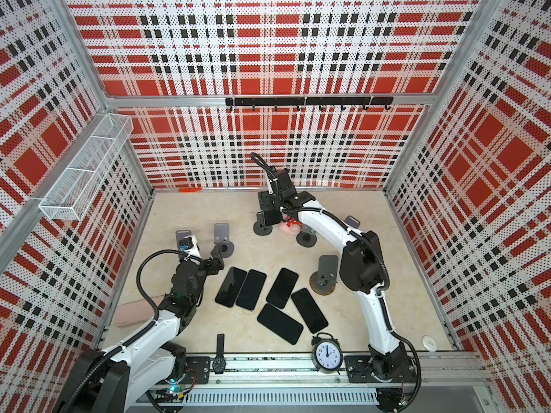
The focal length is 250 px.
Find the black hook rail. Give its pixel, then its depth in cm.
(252, 102), 89.4 cm
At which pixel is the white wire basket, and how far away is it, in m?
(69, 197), 0.695 m
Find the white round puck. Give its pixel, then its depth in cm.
(427, 341), 79.3 cm
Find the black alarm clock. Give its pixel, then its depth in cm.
(326, 353), 75.6 cm
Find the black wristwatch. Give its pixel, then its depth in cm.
(219, 362), 76.0 cm
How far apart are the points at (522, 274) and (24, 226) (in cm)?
121.0
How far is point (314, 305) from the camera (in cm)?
87.0
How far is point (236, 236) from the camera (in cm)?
106.1
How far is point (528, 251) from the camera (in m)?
0.625
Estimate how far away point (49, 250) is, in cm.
68.2
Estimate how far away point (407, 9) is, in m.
0.724
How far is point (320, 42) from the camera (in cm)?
78.5
